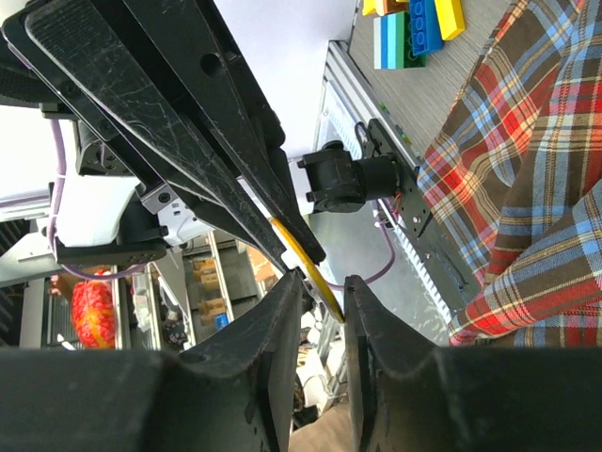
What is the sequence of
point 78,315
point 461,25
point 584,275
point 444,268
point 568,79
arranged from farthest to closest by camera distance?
point 78,315
point 444,268
point 461,25
point 568,79
point 584,275

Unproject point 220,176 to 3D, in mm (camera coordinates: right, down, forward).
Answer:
(-29, -18, 150)

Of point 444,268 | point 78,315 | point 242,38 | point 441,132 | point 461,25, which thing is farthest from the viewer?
point 78,315

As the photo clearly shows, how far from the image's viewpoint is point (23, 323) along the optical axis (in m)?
3.58

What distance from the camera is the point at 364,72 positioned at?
2.117 ft

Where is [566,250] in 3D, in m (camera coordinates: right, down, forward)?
(0.147, 0.013, 0.213)

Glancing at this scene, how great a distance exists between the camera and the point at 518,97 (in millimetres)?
362

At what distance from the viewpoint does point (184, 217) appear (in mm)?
515

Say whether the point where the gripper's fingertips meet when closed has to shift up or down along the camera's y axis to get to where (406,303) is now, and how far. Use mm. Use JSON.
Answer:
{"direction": "down", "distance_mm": 107}

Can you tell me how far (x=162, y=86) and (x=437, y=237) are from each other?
1.475 ft

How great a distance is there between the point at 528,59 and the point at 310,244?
314mm

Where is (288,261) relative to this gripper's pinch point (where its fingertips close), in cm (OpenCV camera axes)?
(-1.2, -0.4, 0.3)

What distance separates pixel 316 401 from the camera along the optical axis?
1.11 metres

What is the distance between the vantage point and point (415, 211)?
22.11 inches

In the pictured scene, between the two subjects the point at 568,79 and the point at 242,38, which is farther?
the point at 242,38

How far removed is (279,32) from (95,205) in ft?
1.61

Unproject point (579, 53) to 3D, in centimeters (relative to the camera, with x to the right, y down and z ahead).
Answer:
(17.1, -10.6, 23.6)

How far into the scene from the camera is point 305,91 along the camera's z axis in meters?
0.83

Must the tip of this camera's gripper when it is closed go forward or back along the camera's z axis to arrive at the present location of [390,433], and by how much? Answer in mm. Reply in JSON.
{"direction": "back", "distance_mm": 87}

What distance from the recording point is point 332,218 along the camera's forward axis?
91.7cm

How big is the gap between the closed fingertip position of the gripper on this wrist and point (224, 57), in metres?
0.09

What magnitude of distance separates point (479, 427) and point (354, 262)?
81.3cm

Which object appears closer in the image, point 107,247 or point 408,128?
point 107,247

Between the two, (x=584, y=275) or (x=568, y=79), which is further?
(x=568, y=79)

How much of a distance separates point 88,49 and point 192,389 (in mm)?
135

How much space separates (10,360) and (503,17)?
0.43 m

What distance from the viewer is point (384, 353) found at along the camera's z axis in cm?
7.1
